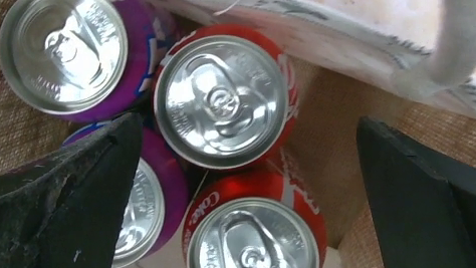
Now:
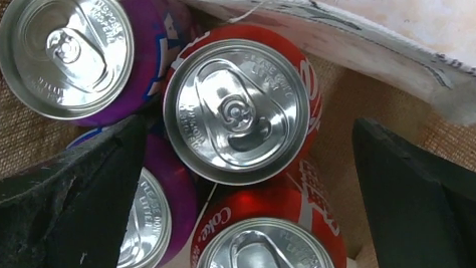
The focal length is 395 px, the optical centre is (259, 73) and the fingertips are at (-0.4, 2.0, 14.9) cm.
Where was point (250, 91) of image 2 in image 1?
[234, 82]
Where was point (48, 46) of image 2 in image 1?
[46, 47]
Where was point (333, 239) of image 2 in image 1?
[314, 217]
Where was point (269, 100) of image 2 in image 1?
[251, 90]
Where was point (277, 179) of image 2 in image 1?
[261, 163]
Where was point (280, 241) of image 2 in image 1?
[265, 219]
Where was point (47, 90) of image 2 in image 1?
[45, 88]
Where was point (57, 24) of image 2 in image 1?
[55, 26]
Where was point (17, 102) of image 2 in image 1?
[15, 103]
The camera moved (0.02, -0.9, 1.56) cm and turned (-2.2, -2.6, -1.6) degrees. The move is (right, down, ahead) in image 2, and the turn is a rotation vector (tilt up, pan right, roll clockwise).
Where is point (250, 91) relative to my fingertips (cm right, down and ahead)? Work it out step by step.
Match in image 1: (234, 82)
Lens distortion: small
Corrected for the turn = (234, 82) rotated by (2.2, 2.6, 1.6) degrees = (252, 66)
Parallax in y = 66 − 91 = -25 px
Pixels from centre = 66 − 73 = -7 px
Depth = (focal length × move down − pixels from centre × move ahead) / parallax = (395 × (-0.9) − (-7) × 1.56) / (-25) = (-355.5 − (-10.92)) / (-25) = -344.58 / (-25) = 13.8 cm
Right of the camera = (x − centre x) × depth / focal length = (250 − 259) × 13.8 / 395 = -0.3 cm
Down from the camera = (y − centre y) × depth / focal length = (91 − 73) × 13.8 / 395 = 0.6 cm
Offset = (right, down, depth) − fingertips = (-0.3, 0.6, 13.8) − (-0.4, 2.0, 14.9) = (0.1, -1.4, -1.1) cm
Would the fingertips close on that exact spot? maybe
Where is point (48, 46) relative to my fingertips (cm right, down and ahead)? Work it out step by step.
Match in image 1: (46, 47)
Lens distortion: small
Corrected for the turn = (46, 47) rotated by (2.2, 2.6, 1.6) degrees = (69, 27)
Parallax in x = 69 − 48 = 21 px
Pixels from centre = 69 − 259 = -190 px
Depth = (focal length × move right − pixels from centre × move ahead) / parallax = (395 × 0.02 − (-190) × 1.56) / 21 = (7.9 − (-296.4)) / 21 = 304.3 / 21 = 14.5 cm
Right of the camera = (x − centre x) × depth / focal length = (48 − 259) × 14.5 / 395 = -7.7 cm
Down from the camera = (y − centre y) × depth / focal length = (46 − 73) × 14.5 / 395 = -1.0 cm
Offset = (right, down, depth) − fingertips = (-7.7, -1.0, 14.5) − (-0.4, 2.0, 14.9) = (-7.3, -3.0, -0.4) cm
Would the fingertips close on that exact spot? no
